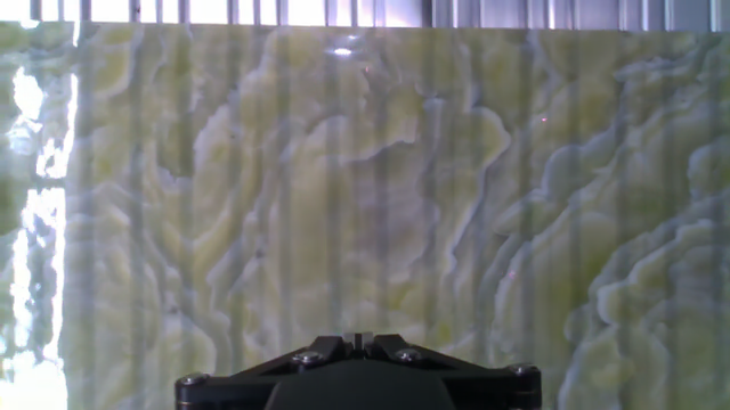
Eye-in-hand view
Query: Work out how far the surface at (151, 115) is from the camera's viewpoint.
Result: 16.6 in, roughly.
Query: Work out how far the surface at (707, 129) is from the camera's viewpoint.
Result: 17.0 in, roughly.
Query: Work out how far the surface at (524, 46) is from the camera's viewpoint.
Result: 16.9 in, roughly.
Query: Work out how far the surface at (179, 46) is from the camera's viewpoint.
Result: 16.6 in, roughly.
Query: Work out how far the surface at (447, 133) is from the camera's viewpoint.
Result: 16.8 in, roughly.
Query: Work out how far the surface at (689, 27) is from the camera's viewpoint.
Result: 17.1 in, roughly.
